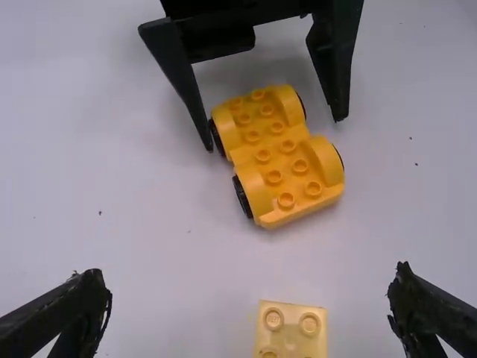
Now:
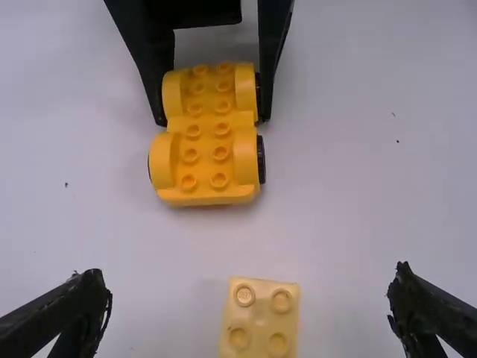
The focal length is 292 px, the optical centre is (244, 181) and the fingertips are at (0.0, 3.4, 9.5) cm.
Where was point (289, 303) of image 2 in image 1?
[318, 327]
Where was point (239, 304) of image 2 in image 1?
[269, 328]
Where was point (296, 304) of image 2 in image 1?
[324, 328]
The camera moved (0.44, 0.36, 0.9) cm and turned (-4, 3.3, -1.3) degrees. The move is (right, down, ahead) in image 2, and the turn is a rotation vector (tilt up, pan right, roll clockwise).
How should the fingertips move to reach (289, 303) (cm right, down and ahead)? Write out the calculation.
Match in image 1: (318, 327)
Lens distortion: small
Without the rotation = (318, 327) rotated by (4, -3.3, 1.3) degrees = (295, 302)
Parallax in x = 295 - 289 = 6 px, too small to triangulate
Depth by eye ≈ 12.5 cm
Right of the camera = (x - centre x) × depth / focal length = (289 - 244) × 12.5 / 292 = 1.9 cm
Down from the camera = (y - centre y) × depth / focal length = (303 - 181) × 12.5 / 292 = 5.2 cm
From the fingertips = (right, down, depth) - fingertips = (1.9, 5.2, 12.5) - (0.0, 3.4, 9.5) = (1.9, 1.8, 3.0) cm
Would closing now pinch that exact spot? no
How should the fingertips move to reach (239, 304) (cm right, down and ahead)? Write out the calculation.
Match in image 1: (269, 328)
Lens distortion: small
Without the rotation = (269, 328) rotated by (4, -3.3, 1.3) degrees = (249, 303)
Parallax in x = 249 - 239 = 10 px
Pixels from centre = 249 - 244 = 5 px
Depth = (focal length × move right - pixels from centre × move ahead) / parallax = (292 × 0.44 - 5 × 0.9) / 10 = (128.48 - 4.5) / 10 = 123.98 / 10 = 12.4 cm
Right of the camera = (x - centre x) × depth / focal length = (239 - 244) × 12.4 / 292 = -0.2 cm
Down from the camera = (y - centre y) × depth / focal length = (304 - 181) × 12.4 / 292 = 5.2 cm
From the fingertips = (right, down, depth) - fingertips = (-0.2, 5.2, 12.4) - (0.0, 3.4, 9.5) = (-0.2, 1.8, 2.9) cm
Would closing now pinch that exact spot? no
